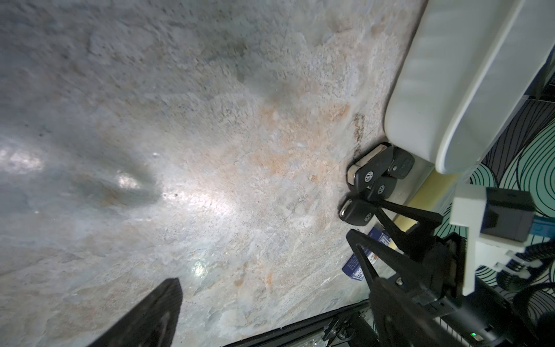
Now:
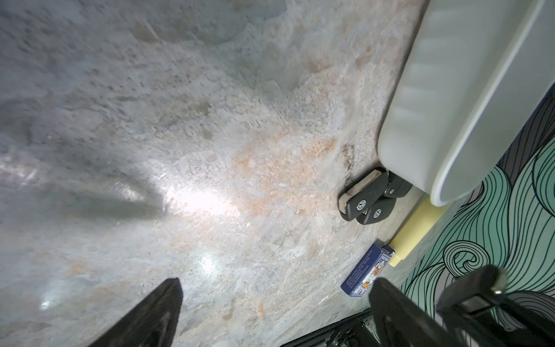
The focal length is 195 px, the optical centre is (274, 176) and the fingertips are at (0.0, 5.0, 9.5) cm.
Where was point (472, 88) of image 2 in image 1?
[478, 51]
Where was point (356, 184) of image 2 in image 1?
[364, 157]
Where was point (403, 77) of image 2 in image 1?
[411, 50]
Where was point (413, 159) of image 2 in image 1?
[419, 129]
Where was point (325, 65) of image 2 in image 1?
[345, 26]
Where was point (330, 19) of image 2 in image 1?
out of view
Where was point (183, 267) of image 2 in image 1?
[205, 217]
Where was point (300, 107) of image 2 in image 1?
[321, 65]
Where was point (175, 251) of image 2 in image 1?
[200, 197]
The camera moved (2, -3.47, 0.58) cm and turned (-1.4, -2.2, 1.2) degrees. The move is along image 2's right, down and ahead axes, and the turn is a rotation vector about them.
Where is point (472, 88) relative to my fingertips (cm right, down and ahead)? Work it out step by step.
Match in image 1: (478, 51)
Lens distortion: small
Without the rotation = (478, 51) rotated by (1.4, 2.2, -1.2) degrees = (495, 34)
Shift in y = 34 − 88 = -54 px
Pixels from centre = 34 − 176 = -142 px
Depth = (focal length × move down − pixels from centre × move ahead) ÷ shift = (195 × (-3.47) − (-142) × 0.58) ÷ (-54) = (-676.65 − (-82.36)) ÷ (-54) = -594.29 ÷ (-54) = 11.0 cm
Right of the camera ≈ 11.2 cm
Down from the camera ≈ -4.7 cm
From the fingertips = (right, down, depth) − fingertips = (11.2, -4.7, 11.0) − (0.0, 5.0, 9.5) = (11.2, -9.7, 1.5) cm
Between the fingers? no
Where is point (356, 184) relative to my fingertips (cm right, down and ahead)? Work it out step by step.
Match in image 1: (364, 157)
Lens distortion: small
Without the rotation = (364, 157) rotated by (1.4, 2.2, -1.2) degrees = (373, 150)
Shift in y = 150 − 184 = -34 px
Pixels from centre = 150 − 176 = -26 px
Depth = (focal length × move down − pixels from centre × move ahead) ÷ shift = (195 × (-3.47) − (-26) × 0.58) ÷ (-34) = (-676.65 − (-15.08)) ÷ (-34) = -661.57 ÷ (-34) = 19.5 cm
Right of the camera = (x − centre x) × depth ÷ focal length = (356 − 274) × 19.5 ÷ 195 = 8.2 cm
Down from the camera = (y − centre y) × depth ÷ focal length = (184 − 176) × 19.5 ÷ 195 = 0.8 cm
From the fingertips = (right, down, depth) − fingertips = (8.2, 0.8, 19.5) − (0.0, 5.0, 9.5) = (8.2, -4.2, 10.0) cm
Between the fingers? no
